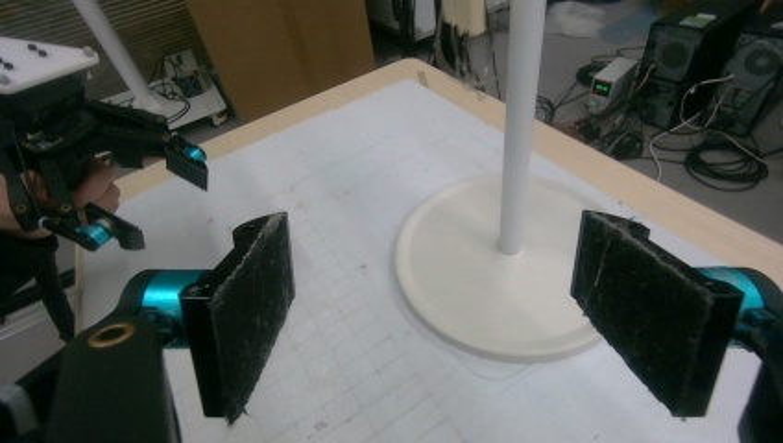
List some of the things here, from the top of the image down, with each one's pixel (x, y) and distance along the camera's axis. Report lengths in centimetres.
- white pole: [527, 17]; 21.6 cm
- white pole: [124, 61]; 182.5 cm
- white power supply box: [615, 80]; 145.1 cm
- coiled black cable: [719, 165]; 128.0 cm
- white round-base stand: [486, 264]; 35.2 cm

